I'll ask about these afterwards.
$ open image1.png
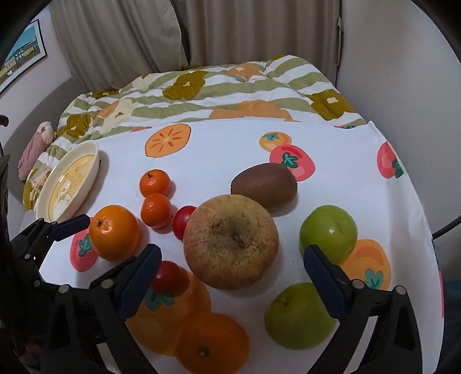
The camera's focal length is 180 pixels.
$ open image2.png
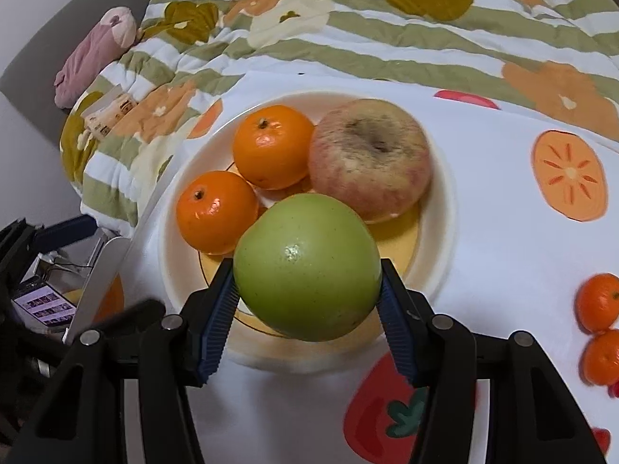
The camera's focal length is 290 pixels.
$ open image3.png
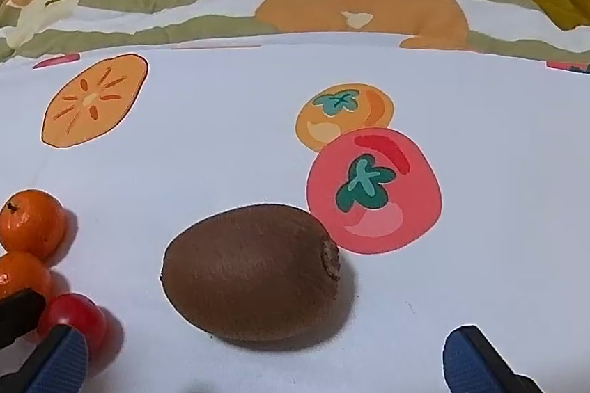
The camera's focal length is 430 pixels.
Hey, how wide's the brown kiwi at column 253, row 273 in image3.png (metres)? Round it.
That'd be about 0.06 m.
